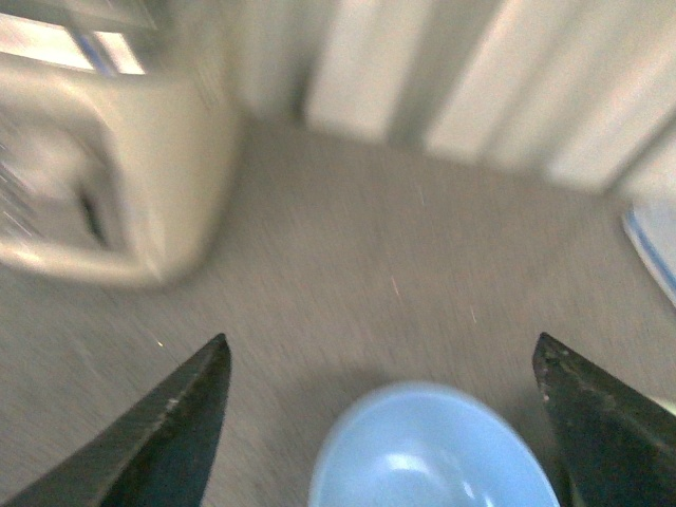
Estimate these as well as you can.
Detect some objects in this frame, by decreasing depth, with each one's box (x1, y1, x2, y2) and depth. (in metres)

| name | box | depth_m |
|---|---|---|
| white curtain | [244, 0, 676, 199] | 0.477 |
| light blue bowl | [308, 383, 559, 507] | 0.253 |

